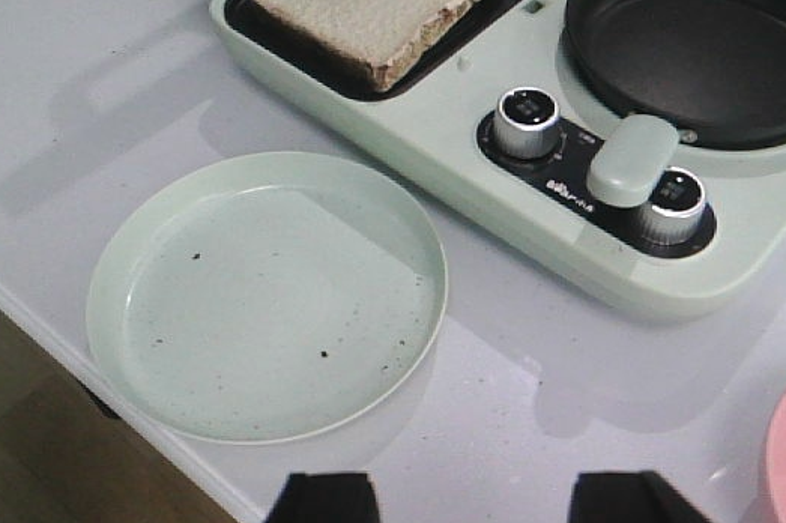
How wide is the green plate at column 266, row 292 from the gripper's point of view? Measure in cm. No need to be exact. about 18 cm
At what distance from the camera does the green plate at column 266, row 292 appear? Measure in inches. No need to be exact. about 16 in
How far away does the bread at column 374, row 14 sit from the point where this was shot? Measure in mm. about 416 mm
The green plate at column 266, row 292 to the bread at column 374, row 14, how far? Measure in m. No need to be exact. about 0.17 m
